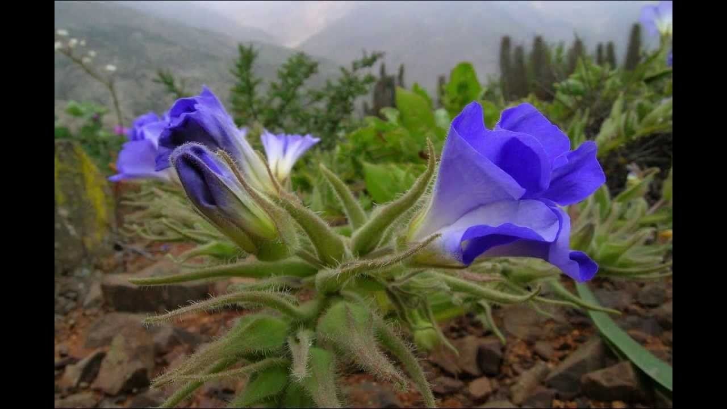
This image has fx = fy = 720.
Of the small stone at (613, 383) and the purple flower at (509, 191), the one with the larger depth is the small stone.
Relative to the camera, the rock at (80, 208) sits at a depth of 52.9 centimetres.
Comparing how far pixel (87, 195) and pixel (551, 229) are from the camera, the nearer is pixel (551, 229).
The estimated depth of pixel (88, 218) from the camera is 53.2 centimetres.
A straight line from the rock at (80, 208) to pixel (87, 195) would be 1.3 centimetres long.
